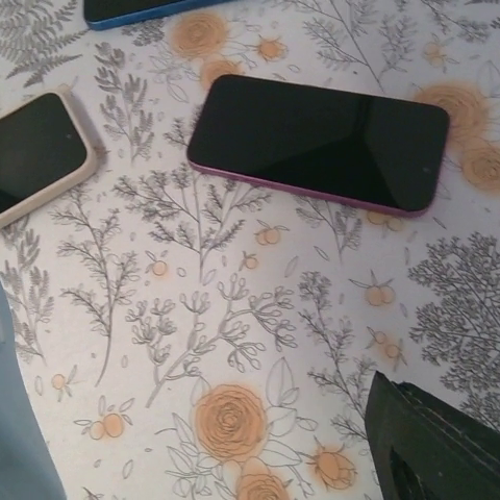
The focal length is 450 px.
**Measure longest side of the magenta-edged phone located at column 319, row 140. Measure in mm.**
approximately 146 mm

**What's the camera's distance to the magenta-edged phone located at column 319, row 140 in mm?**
approximately 268 mm

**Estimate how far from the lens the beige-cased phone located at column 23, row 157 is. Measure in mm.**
approximately 302 mm

